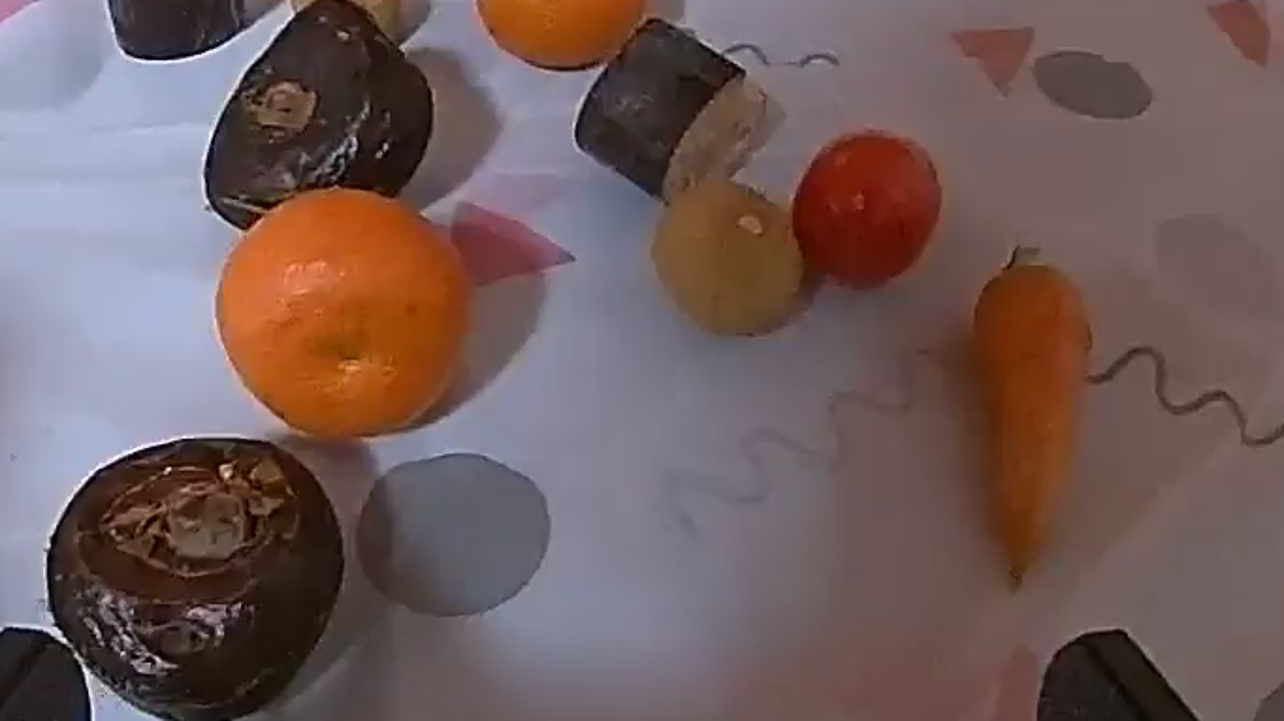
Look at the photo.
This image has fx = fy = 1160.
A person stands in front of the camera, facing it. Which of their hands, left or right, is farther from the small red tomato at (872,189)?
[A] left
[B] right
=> B
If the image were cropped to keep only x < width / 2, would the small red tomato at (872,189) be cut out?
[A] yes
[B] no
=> A
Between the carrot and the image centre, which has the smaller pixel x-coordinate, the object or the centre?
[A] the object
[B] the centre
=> B
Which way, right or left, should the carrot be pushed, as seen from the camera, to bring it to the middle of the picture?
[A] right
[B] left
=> B
